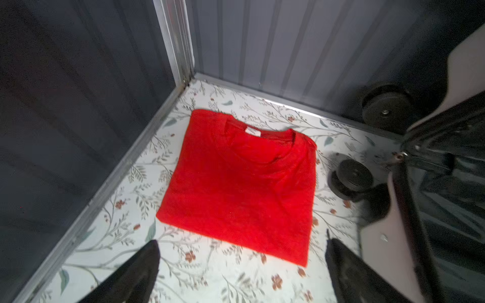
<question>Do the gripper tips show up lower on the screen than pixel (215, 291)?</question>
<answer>no</answer>
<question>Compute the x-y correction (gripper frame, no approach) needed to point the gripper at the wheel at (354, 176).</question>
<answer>right: 189 mm, down: 73 mm</answer>
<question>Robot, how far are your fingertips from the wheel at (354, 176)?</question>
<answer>266 mm</answer>
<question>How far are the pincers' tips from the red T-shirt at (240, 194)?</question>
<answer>186 mm</answer>
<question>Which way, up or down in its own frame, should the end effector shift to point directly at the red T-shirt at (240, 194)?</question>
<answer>down</answer>
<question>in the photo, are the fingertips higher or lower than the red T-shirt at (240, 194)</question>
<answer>lower</answer>
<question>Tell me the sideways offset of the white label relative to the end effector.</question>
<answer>right: 18 mm</answer>
